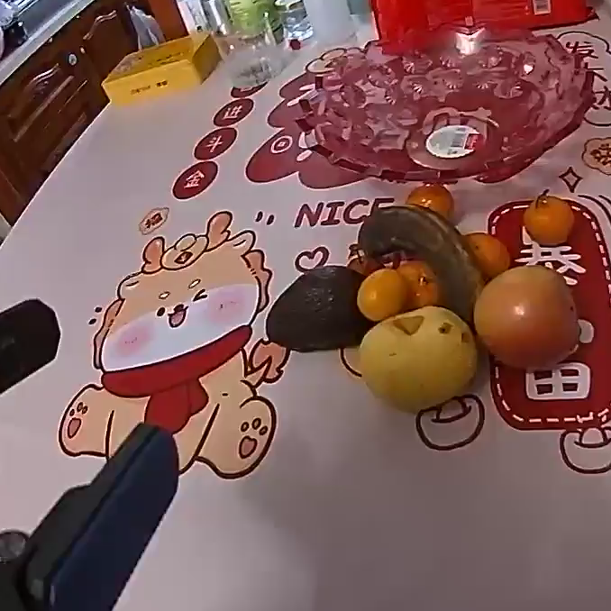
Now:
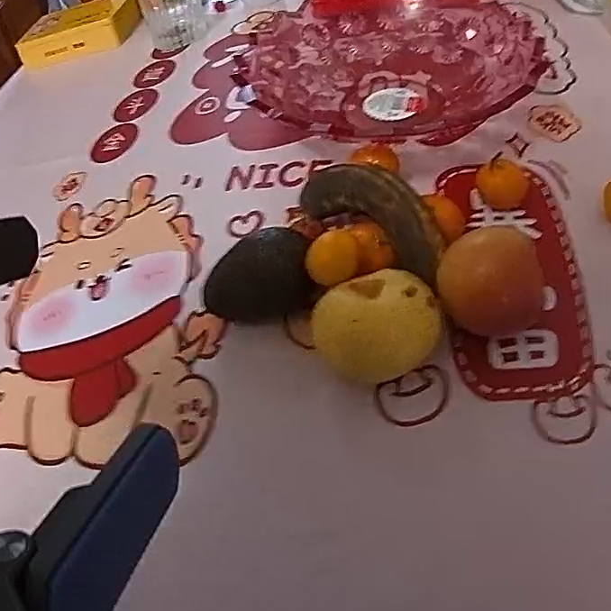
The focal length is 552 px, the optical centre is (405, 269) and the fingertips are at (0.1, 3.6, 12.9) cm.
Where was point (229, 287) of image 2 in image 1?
[287, 320]
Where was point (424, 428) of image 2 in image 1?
[459, 453]
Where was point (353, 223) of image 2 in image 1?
[407, 259]
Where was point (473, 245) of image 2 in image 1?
[508, 284]
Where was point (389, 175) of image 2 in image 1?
[436, 216]
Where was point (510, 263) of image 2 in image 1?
[542, 300]
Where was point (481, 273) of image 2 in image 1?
[514, 311]
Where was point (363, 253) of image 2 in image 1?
[410, 290]
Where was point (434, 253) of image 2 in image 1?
[472, 291]
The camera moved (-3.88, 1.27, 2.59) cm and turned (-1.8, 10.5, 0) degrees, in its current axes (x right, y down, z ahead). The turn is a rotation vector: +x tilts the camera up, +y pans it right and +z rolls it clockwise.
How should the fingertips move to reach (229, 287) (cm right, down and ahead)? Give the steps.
In image 1: (287, 320)
Lens distortion: too large to triangulate
Depth ~ 33.6 cm
Right of the camera ~ -11.1 cm
Down from the camera ~ 1.1 cm
From the fingertips = (right, down, depth) - fingertips = (-11.1, 1.1, 33.6) - (0.1, 3.6, 12.9) = (-11.2, -2.5, 20.7) cm
Between the fingers? no
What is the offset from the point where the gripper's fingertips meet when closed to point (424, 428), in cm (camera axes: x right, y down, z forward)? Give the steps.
In image 1: (459, 453)
Lens distortion: small
With the camera's turn undone = (459, 453) rotated by (1.8, -10.5, 0) degrees = (358, 434)
Disparity in x = 358 - 424 = -66 px
Pixels from centre = 358 - 405 = -47 px
Depth = (focal length * move right - pixels from centre * move ahead) / disparity = (552 * (-3.88) - (-47) * 2.59) / (-66) = (-2141.76 - (-121.73)) / (-66) = -2020.03 / (-66) = 30.6 cm
Right of the camera ~ 1.1 cm
Down from the camera ~ 9.1 cm
From the fingertips = (right, down, depth) - fingertips = (1.1, 9.1, 30.6) - (0.1, 3.6, 12.9) = (1.0, 5.5, 17.7) cm
Between the fingers? no
